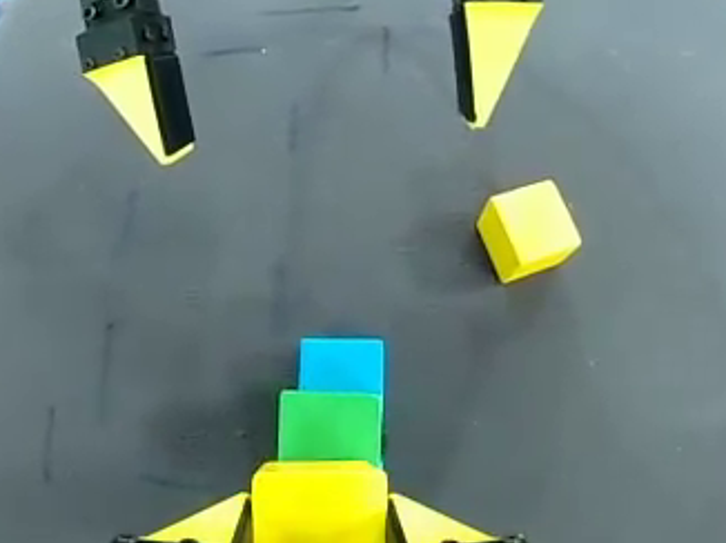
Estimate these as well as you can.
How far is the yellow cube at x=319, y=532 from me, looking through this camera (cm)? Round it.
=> About 9 centimeters
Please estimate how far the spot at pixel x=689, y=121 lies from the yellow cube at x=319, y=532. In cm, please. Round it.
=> About 30 centimeters
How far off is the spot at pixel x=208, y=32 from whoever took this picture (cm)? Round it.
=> About 25 centimeters
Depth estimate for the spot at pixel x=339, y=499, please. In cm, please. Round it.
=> About 9 centimeters
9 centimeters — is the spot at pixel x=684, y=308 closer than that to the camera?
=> No
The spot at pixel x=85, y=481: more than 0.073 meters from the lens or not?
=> Yes
